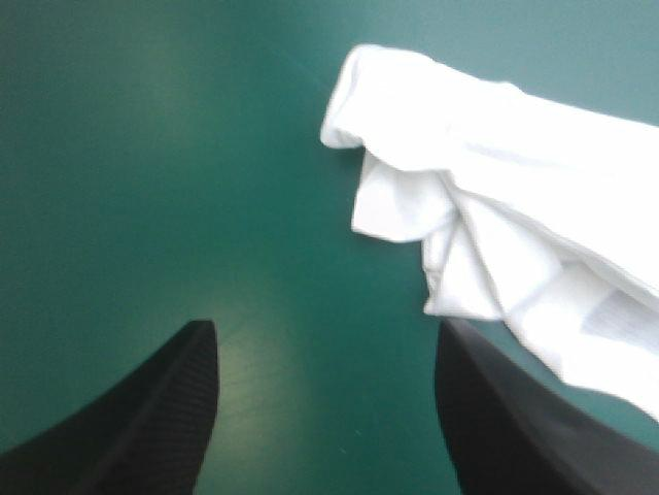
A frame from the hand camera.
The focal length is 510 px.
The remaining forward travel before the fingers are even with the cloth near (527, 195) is 13.4 centimetres.
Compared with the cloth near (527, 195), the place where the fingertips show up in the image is lower.
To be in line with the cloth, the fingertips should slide 9.7 centimetres right.
